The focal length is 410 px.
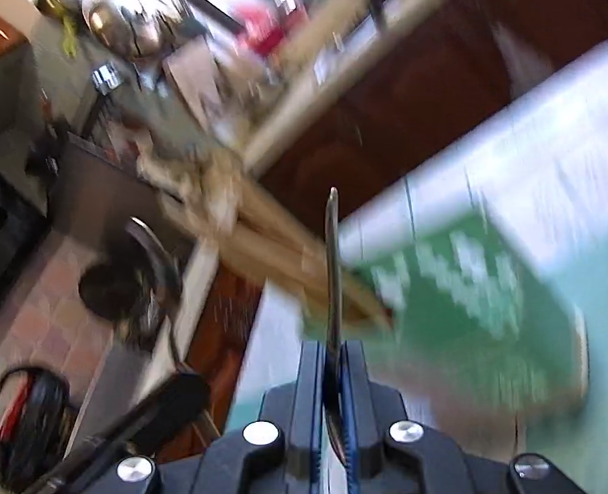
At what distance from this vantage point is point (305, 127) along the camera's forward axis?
956 millimetres

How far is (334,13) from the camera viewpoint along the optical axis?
1216 millimetres

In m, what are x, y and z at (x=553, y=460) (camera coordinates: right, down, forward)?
(0.149, 0.130, 0.188)

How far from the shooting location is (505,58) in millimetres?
758

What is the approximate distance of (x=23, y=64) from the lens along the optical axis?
103.1cm

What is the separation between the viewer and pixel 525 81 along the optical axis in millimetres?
761

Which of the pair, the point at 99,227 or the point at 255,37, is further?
the point at 255,37

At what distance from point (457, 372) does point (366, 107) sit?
809 mm

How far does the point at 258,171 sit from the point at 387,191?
341 millimetres

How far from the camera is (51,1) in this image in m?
0.90

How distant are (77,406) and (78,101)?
937 millimetres

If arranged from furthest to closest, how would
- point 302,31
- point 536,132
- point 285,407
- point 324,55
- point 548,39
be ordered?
point 302,31
point 324,55
point 548,39
point 536,132
point 285,407

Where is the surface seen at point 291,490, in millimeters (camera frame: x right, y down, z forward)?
(-3, 47, 69)

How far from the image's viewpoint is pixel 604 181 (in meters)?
0.26

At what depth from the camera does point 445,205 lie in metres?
0.43

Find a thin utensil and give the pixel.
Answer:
(332, 266)

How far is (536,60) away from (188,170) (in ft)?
3.38

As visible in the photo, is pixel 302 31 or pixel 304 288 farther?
pixel 302 31

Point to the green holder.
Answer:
(468, 313)
